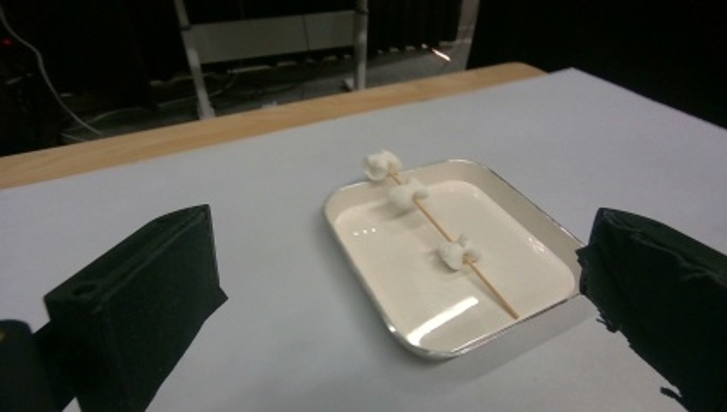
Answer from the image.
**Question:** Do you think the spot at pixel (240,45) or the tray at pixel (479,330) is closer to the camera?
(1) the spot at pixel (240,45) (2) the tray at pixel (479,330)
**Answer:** 2

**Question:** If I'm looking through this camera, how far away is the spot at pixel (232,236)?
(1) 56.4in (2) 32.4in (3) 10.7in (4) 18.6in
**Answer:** 3

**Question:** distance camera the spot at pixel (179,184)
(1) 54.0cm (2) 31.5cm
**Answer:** 2

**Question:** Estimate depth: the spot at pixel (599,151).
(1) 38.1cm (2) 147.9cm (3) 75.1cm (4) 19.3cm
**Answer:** 1

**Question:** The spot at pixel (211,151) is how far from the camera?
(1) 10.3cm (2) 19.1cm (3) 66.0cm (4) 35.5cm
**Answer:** 4

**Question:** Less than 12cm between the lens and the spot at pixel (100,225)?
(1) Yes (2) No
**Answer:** 2

